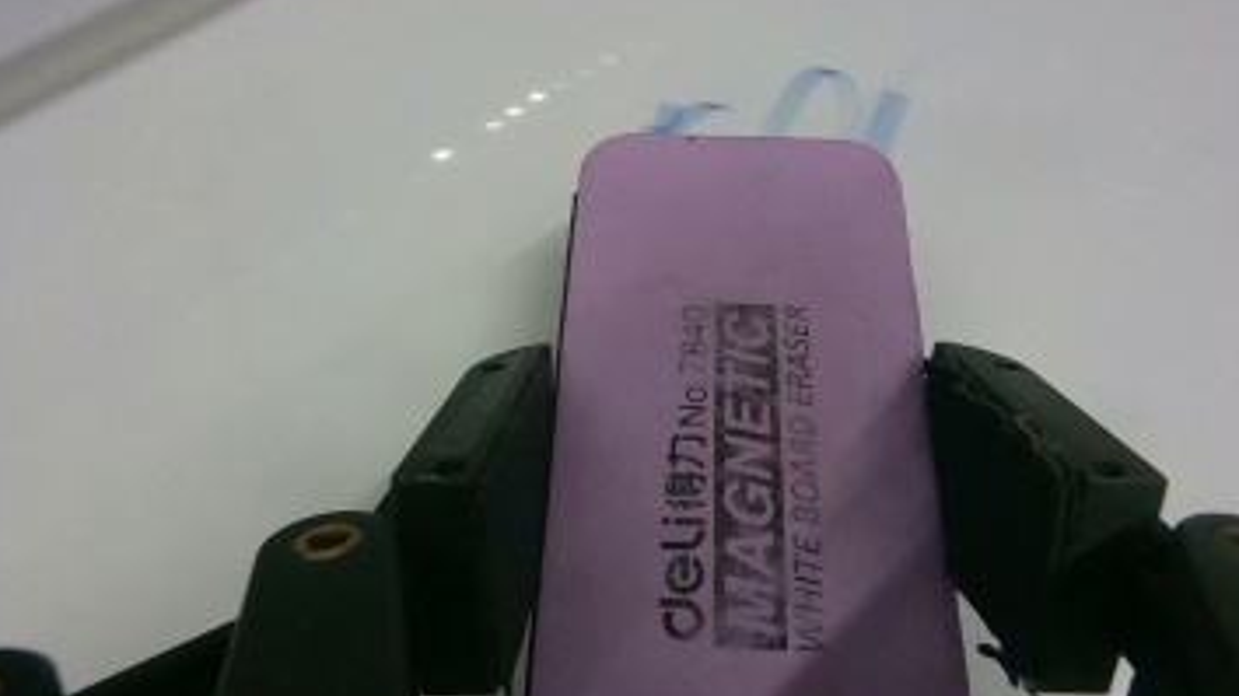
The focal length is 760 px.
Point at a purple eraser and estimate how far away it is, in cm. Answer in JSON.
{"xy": [747, 669], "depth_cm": 7.6}
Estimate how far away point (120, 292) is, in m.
0.139
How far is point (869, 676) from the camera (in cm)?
7.6
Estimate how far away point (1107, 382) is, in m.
0.132
